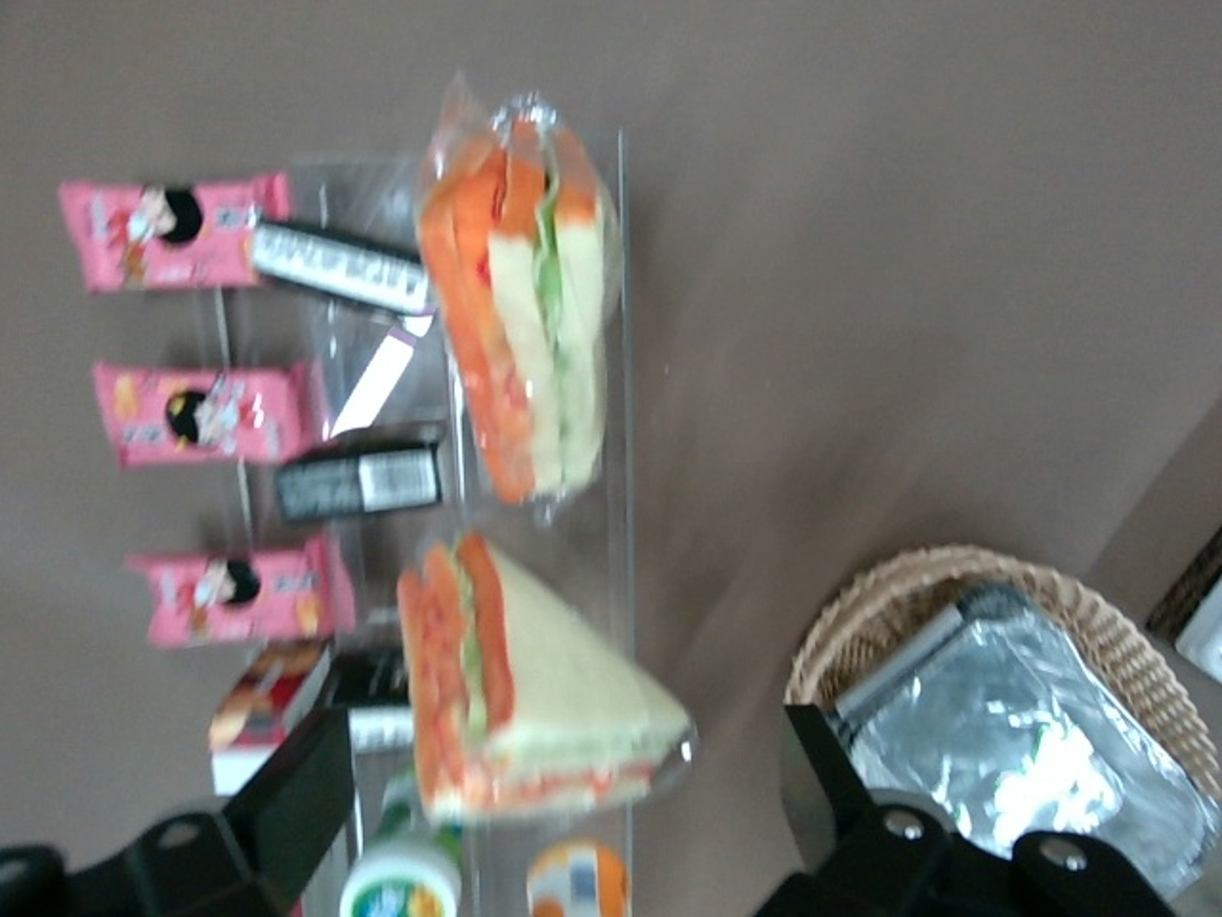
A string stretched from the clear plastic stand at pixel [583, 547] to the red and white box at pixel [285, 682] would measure 0.193 metres.
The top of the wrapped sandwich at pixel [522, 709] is 0.251 metres above the table.
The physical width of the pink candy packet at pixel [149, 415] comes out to 0.050 metres.
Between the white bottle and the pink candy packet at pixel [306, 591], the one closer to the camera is the white bottle.
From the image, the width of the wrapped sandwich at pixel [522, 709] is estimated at 0.088 metres.
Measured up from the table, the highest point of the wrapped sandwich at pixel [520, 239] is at 0.256 metres.
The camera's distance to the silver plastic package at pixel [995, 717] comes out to 0.433 metres.
